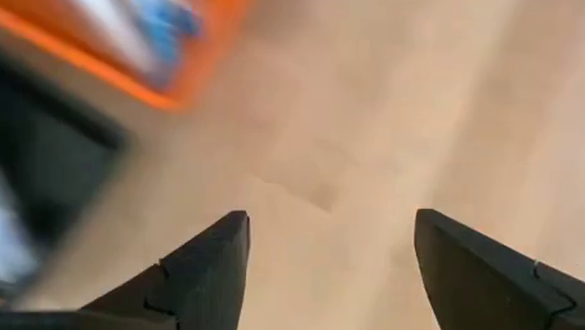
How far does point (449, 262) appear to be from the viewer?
8.7 centimetres

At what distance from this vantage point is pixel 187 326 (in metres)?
0.064

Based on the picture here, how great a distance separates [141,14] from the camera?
0.183m

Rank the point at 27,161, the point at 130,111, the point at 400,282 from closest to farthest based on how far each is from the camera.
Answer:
the point at 27,161 < the point at 130,111 < the point at 400,282

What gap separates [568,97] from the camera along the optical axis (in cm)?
24.7

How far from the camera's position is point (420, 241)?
10.4 centimetres

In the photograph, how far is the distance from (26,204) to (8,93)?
4.9 cm

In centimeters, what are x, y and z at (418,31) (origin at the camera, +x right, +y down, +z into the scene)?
(7.1, -7.6, 23.5)

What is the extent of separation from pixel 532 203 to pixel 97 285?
242 mm

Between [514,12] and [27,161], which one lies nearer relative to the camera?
[27,161]

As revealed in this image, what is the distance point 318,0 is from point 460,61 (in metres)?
0.089

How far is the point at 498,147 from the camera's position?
0.788ft

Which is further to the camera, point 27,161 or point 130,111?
point 130,111

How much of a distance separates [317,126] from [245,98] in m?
0.041

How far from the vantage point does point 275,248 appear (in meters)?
0.220

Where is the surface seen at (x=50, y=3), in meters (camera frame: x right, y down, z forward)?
(-0.103, -0.069, 0.173)

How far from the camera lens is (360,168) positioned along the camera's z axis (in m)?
0.228

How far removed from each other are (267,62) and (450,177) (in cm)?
12.0

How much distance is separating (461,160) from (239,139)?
0.413 ft

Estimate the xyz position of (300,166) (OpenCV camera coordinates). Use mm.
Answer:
(4, 1, 223)

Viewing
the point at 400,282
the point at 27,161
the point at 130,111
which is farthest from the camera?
the point at 400,282

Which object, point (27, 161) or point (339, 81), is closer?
point (27, 161)

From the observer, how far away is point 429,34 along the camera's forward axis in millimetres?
236
